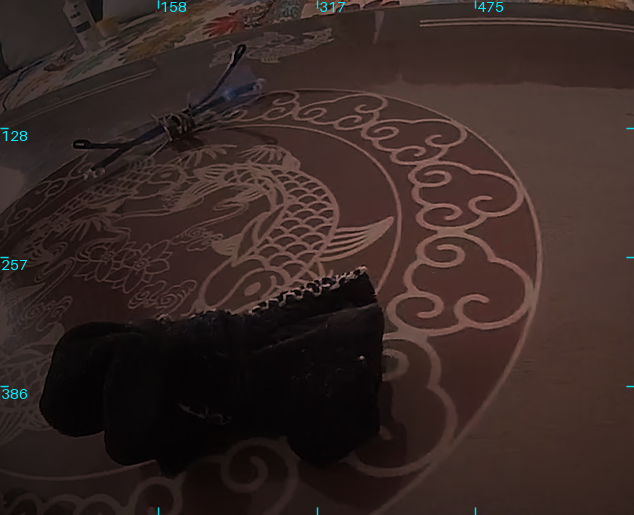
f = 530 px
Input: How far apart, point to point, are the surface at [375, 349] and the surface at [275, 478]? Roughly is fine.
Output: approx. 5 cm
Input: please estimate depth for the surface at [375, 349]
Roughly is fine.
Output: approx. 13 cm
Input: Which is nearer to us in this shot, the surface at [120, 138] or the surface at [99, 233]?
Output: the surface at [99, 233]
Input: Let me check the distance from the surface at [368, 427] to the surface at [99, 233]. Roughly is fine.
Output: approx. 20 cm
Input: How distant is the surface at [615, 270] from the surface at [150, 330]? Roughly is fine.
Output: approx. 16 cm
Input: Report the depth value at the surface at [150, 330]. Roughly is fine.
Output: approx. 14 cm
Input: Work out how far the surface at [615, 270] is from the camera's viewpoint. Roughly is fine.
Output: approx. 17 cm
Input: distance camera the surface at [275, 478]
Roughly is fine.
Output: approx. 14 cm
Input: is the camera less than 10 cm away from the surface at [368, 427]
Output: nope
